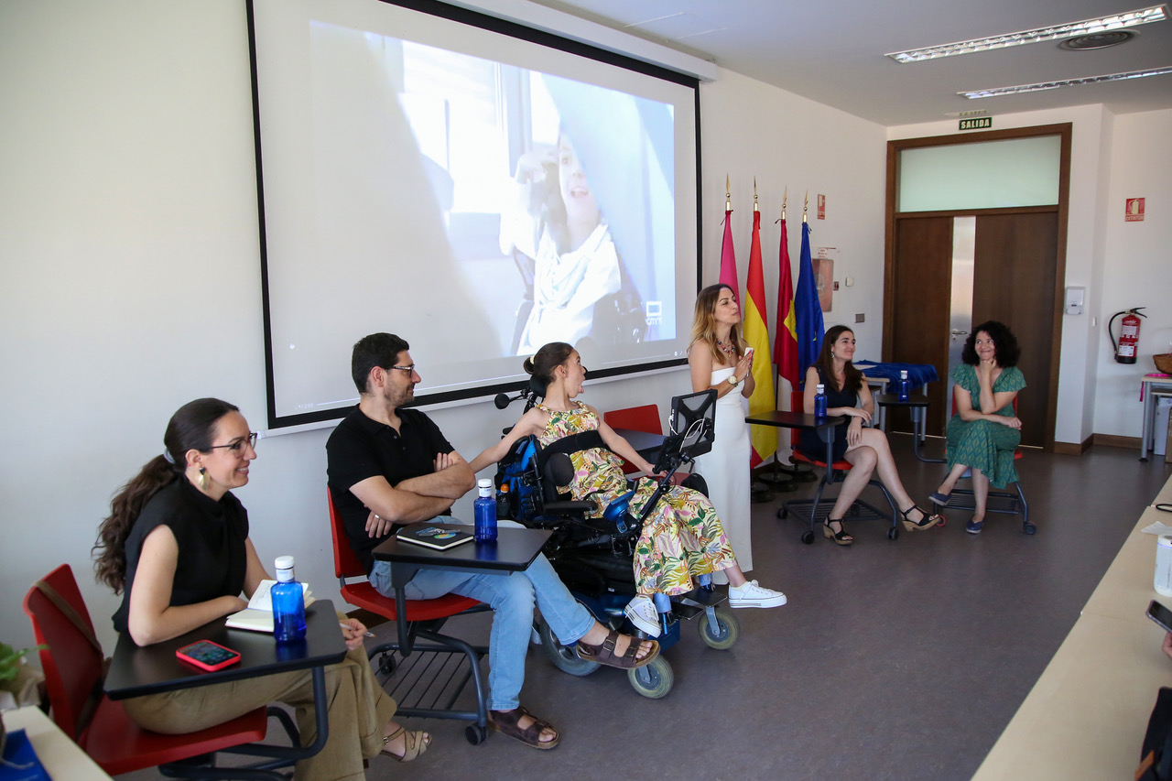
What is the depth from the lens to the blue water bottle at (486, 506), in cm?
250.6
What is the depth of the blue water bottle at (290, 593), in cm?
183.1
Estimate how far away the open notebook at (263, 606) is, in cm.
193.1
